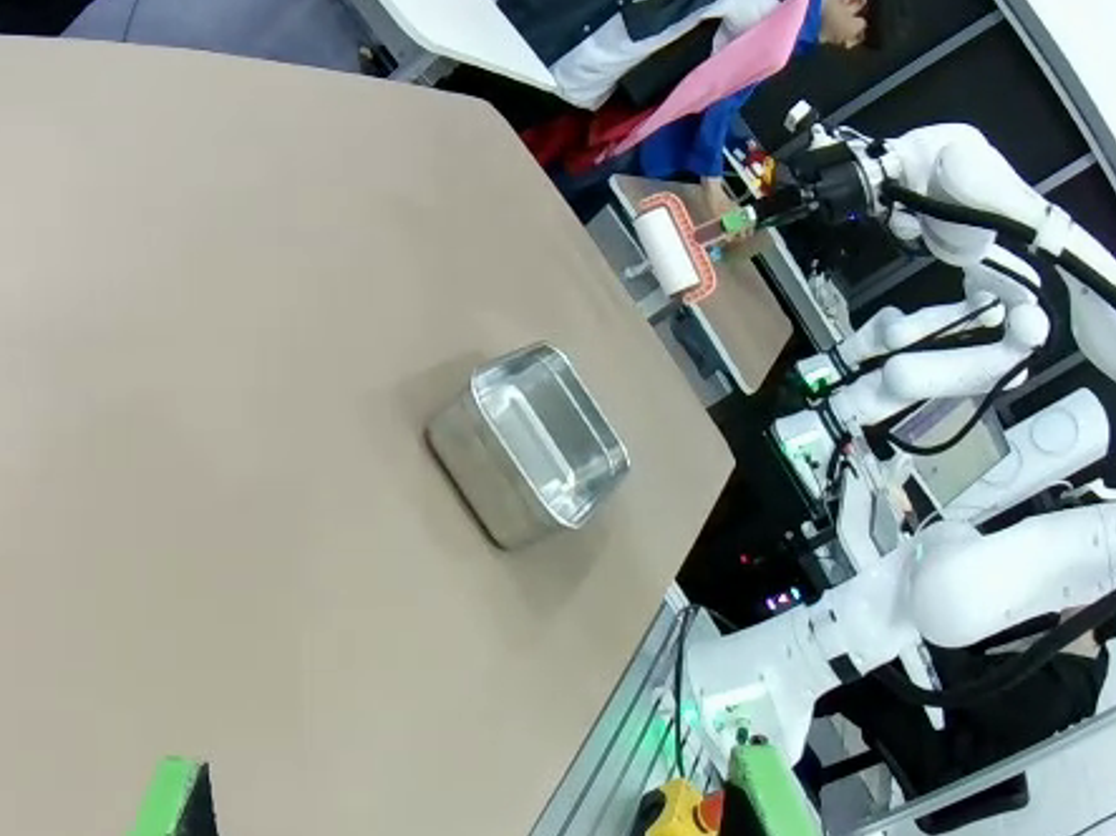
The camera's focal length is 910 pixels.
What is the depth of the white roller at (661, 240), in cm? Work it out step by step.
Actual size ≈ 10.5 cm
Endpoints: (647, 210), (684, 290)
Size in pixels = √((684 - 647)² + (290 - 210)²) = 88 px
Depth = focal length × actual size / size in pixels = 910 × 10.5 / 88 = 108.6 cm
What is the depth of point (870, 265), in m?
4.41
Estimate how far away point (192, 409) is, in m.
0.47
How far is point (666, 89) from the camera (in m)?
1.91
